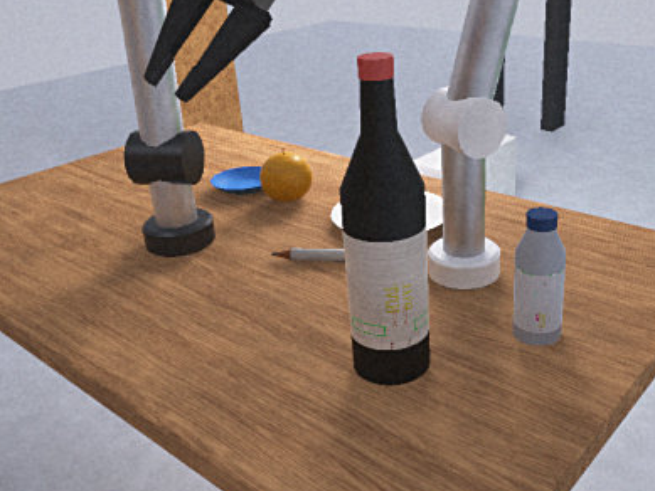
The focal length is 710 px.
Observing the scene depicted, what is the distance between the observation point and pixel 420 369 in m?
0.670

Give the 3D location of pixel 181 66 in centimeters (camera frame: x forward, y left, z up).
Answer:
(261.6, 53.1, 65.6)

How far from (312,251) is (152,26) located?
333mm

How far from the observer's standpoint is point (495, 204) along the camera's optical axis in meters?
1.027

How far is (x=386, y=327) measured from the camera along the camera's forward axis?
0.639m

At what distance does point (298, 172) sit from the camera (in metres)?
1.060

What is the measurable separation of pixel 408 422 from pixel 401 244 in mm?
156

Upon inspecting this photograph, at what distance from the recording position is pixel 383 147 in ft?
1.914

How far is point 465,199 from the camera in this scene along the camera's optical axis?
0.776m

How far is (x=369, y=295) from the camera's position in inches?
24.77

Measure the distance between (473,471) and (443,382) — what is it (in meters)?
0.116

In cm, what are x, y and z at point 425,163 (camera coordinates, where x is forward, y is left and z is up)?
(228.4, -32.0, 26.7)

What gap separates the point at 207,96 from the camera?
107.66 inches

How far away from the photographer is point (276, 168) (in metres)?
1.057

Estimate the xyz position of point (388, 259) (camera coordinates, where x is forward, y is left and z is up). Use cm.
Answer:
(60.8, -5.3, -1.2)
